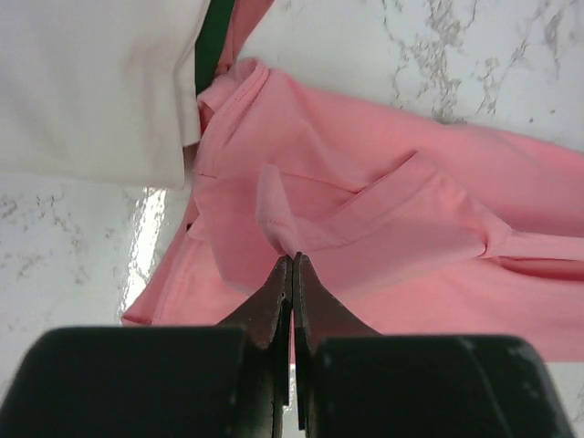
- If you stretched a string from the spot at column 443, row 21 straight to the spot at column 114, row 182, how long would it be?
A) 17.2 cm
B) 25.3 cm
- B) 25.3 cm
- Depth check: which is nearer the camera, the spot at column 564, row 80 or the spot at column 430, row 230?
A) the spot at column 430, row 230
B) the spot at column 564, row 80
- A) the spot at column 430, row 230
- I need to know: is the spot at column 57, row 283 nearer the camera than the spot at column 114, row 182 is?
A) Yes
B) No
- B) No
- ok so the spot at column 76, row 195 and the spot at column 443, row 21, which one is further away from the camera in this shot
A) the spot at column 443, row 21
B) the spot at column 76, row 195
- A) the spot at column 443, row 21
